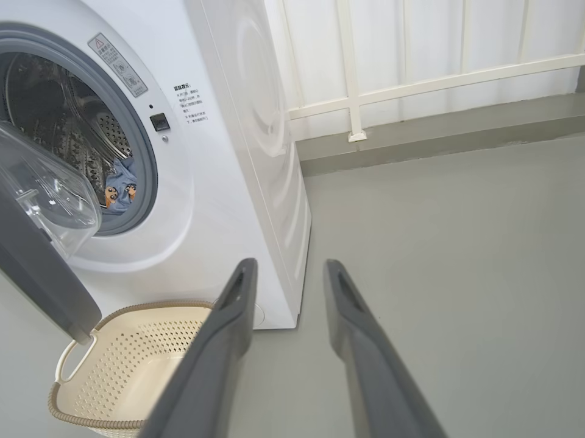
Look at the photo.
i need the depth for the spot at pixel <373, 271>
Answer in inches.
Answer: About 26 inches.
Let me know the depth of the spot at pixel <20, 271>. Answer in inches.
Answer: About 9 inches.
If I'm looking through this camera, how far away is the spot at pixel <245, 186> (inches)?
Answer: About 16 inches.
